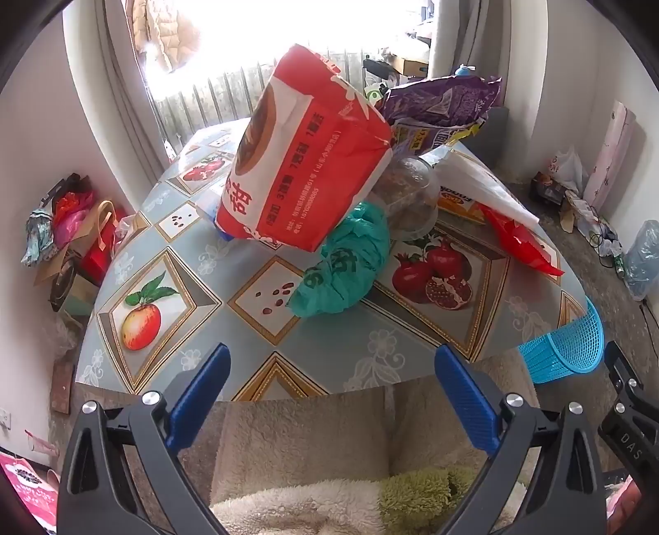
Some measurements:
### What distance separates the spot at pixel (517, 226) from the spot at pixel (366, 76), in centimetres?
224.4 cm

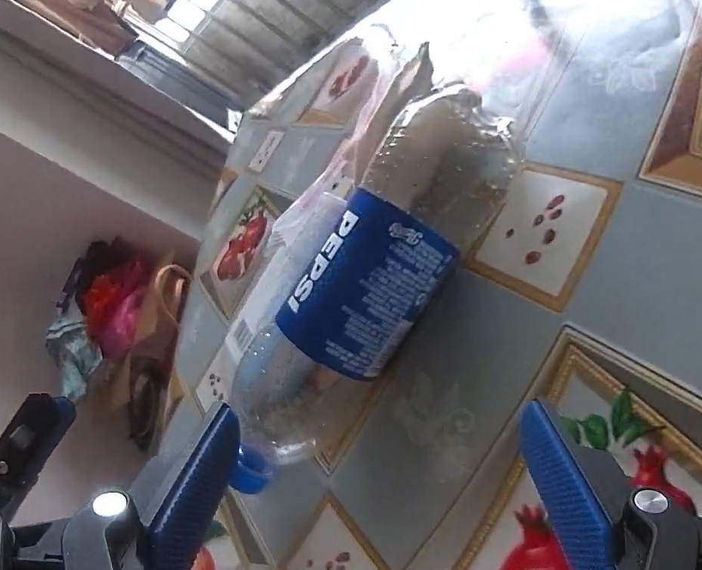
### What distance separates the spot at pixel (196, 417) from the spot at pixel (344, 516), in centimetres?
20.9 cm

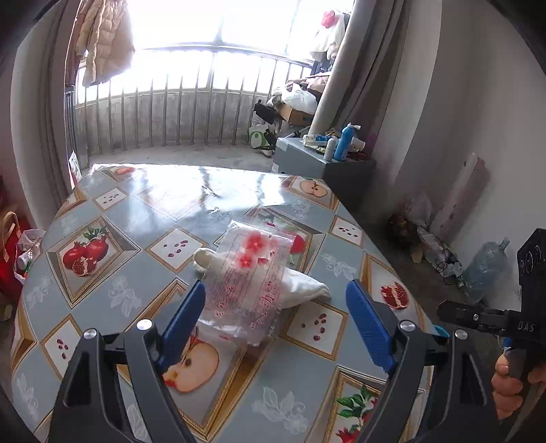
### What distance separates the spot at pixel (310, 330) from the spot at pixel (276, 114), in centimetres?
165.0 cm

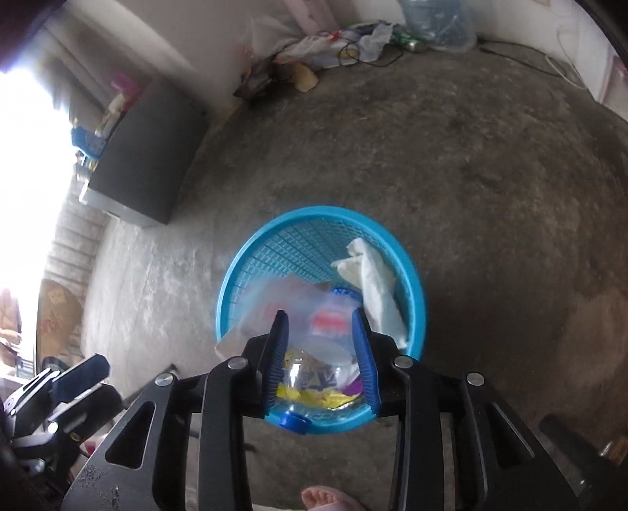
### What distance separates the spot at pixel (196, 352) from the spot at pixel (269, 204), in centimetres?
46.6 cm

